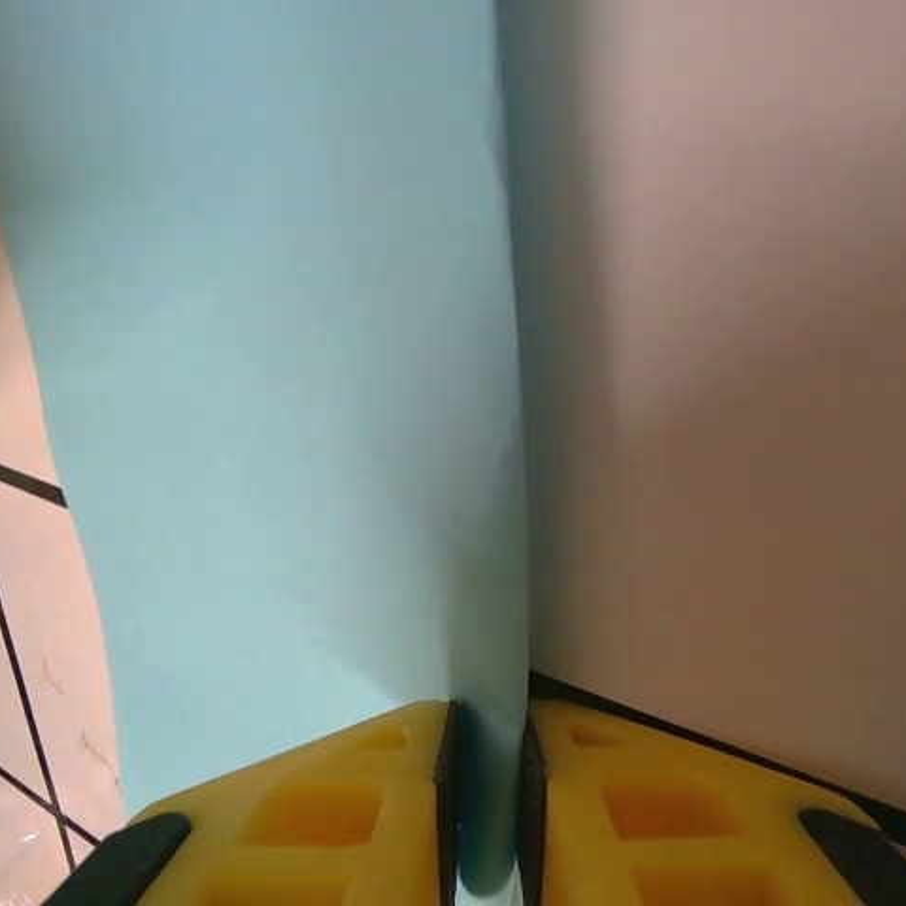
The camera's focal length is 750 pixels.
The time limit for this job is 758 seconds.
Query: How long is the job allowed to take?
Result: 758 seconds
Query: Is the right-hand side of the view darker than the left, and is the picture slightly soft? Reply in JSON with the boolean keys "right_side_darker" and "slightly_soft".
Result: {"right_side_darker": true, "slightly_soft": true}
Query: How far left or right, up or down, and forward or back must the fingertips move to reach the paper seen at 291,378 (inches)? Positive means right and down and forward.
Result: -0.9, -1.7, 0.6
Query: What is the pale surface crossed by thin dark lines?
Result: It looks like a tiled floor
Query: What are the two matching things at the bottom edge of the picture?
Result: They are the yellow fingers of a gripper, with black pads and edges.
